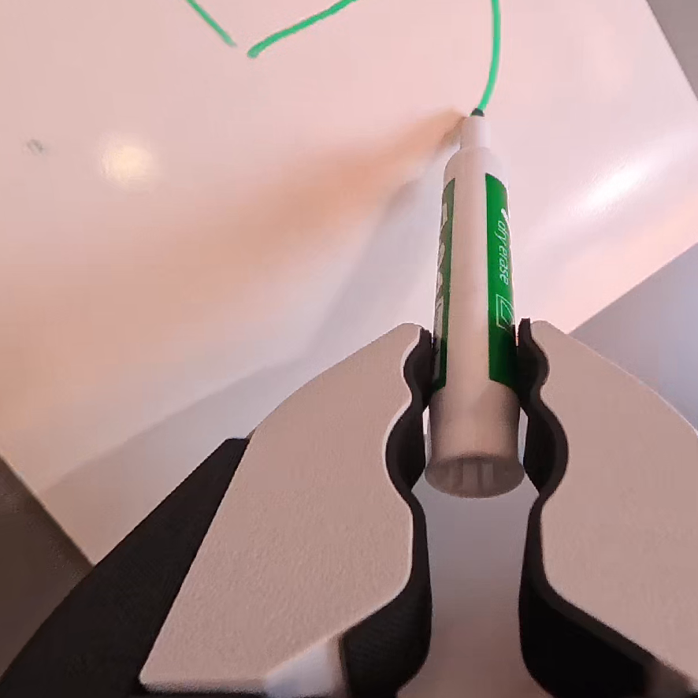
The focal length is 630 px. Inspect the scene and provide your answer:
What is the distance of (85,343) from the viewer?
193 millimetres

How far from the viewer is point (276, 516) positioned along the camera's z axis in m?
0.085

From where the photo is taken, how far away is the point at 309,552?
0.257 ft

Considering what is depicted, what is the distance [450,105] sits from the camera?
190mm

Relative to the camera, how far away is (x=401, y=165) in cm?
19.1

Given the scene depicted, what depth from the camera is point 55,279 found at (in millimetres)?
192

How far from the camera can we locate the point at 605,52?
0.190 metres

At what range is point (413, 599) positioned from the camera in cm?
7.3

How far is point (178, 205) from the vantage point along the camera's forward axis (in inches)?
7.53
